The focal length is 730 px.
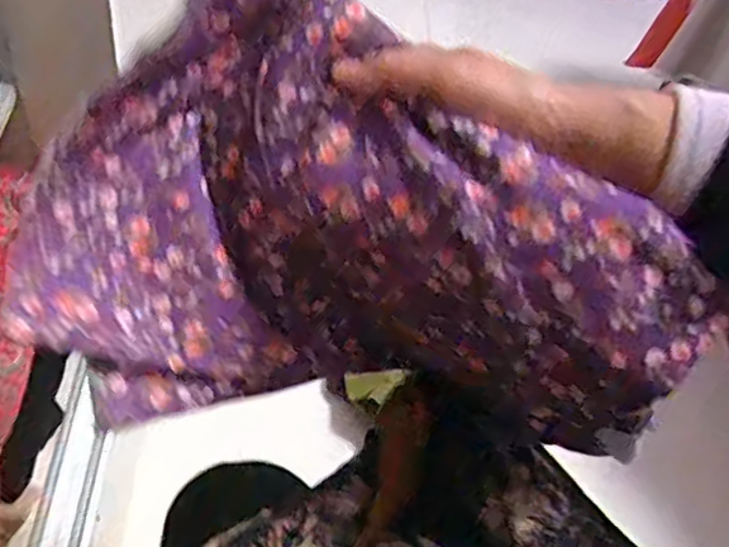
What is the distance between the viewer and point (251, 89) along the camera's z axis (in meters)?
0.354

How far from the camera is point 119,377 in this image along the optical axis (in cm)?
37.2

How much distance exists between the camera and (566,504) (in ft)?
1.458

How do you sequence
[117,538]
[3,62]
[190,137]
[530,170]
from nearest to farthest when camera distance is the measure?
[530,170] < [190,137] < [3,62] < [117,538]

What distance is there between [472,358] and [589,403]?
0.058 m

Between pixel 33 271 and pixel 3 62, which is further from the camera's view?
pixel 3 62

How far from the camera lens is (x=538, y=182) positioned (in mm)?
324

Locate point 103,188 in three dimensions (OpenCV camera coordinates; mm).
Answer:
(-132, -43, 357)

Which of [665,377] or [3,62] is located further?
[3,62]

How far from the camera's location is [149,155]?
1.194 ft

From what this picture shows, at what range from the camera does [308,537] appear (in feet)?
1.407

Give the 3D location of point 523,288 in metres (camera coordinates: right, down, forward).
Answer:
(0.070, 0.007, 0.334)

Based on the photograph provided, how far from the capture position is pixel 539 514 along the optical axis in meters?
0.435

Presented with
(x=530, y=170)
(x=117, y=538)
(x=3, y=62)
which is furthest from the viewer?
(x=117, y=538)

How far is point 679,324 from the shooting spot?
0.333 meters

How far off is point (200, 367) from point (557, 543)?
226mm

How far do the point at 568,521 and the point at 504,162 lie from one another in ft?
0.757

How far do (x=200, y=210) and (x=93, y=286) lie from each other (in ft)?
0.220

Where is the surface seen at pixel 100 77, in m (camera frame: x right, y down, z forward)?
(-0.236, -0.175, 0.632)

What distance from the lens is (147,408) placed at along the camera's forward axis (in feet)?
1.244

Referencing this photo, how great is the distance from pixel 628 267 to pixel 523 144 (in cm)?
7.0

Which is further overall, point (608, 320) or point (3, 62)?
point (3, 62)

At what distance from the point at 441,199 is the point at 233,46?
13.0 centimetres
